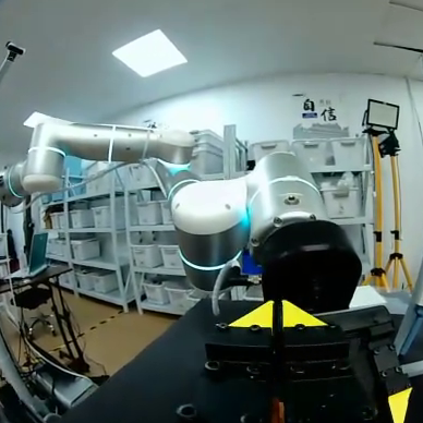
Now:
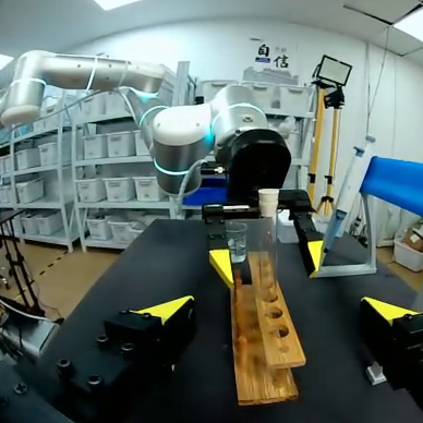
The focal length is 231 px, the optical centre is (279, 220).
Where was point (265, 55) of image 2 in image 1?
[311, 109]
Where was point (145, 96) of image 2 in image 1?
[174, 168]
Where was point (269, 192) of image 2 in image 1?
moved
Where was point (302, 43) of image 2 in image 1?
[345, 91]
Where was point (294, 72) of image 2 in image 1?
[344, 123]
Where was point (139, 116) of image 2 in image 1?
[167, 191]
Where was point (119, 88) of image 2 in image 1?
[144, 160]
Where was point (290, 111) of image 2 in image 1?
[346, 166]
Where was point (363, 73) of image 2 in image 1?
[411, 111]
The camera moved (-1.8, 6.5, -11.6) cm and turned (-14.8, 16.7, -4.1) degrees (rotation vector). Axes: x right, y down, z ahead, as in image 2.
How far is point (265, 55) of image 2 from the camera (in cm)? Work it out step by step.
Same point in image 1: (311, 109)
Lens distortion: too large to triangulate
Depth: about 205.3 cm
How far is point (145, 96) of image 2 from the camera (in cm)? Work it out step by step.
Same point in image 1: (174, 168)
Lens distortion: too large to triangulate
Depth: about 50.8 cm
